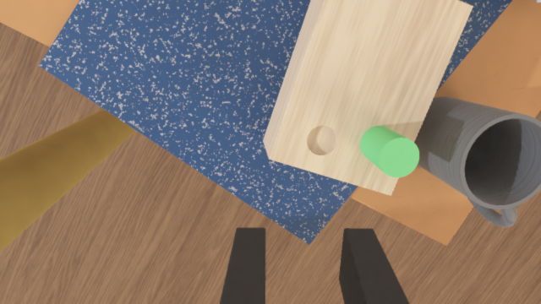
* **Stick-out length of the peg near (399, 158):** 4 cm
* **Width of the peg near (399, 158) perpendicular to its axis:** 3 cm
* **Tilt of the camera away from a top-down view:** 16°
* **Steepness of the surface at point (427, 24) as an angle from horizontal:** 0°
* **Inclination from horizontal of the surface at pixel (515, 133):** 90°
